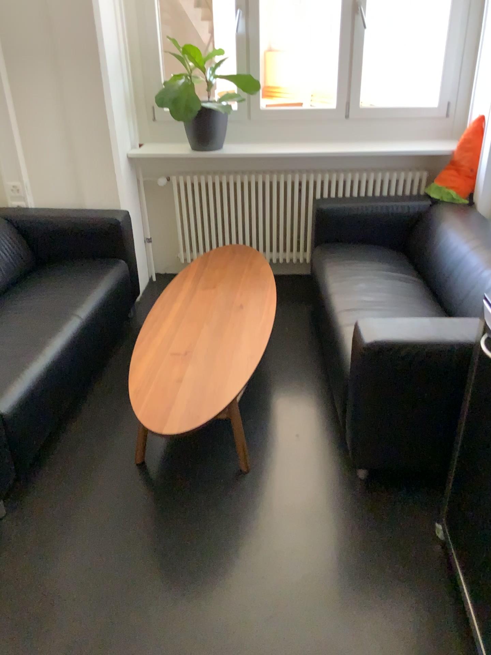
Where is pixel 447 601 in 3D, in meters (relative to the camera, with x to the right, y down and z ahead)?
(0.61, 0.84, 1.62)

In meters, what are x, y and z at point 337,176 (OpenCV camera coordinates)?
(0.59, -0.91, 3.44)

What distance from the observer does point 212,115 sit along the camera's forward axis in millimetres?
3250

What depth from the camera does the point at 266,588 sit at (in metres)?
1.68

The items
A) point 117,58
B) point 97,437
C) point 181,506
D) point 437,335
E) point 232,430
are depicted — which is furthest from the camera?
point 117,58

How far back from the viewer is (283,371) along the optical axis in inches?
110

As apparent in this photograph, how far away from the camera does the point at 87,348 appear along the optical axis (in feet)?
8.54

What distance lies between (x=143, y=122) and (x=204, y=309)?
1619 mm

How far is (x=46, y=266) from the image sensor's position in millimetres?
3090

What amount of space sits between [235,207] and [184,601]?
249cm

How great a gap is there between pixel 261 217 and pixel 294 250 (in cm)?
32

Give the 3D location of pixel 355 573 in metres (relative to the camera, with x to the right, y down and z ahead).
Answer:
(0.35, 0.80, 1.72)

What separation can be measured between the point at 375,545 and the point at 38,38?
2923 millimetres

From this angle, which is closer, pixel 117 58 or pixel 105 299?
pixel 105 299

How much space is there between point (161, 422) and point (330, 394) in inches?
40.6

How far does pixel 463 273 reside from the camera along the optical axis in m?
2.33

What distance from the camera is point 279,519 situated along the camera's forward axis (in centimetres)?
193

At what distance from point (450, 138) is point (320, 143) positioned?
0.83 m

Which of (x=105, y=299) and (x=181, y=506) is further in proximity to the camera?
(x=105, y=299)

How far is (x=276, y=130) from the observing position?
3471mm

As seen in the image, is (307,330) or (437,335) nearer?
(437,335)

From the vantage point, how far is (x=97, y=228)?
3029 mm

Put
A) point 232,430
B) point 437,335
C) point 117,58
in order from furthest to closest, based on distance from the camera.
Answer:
point 117,58 > point 232,430 > point 437,335
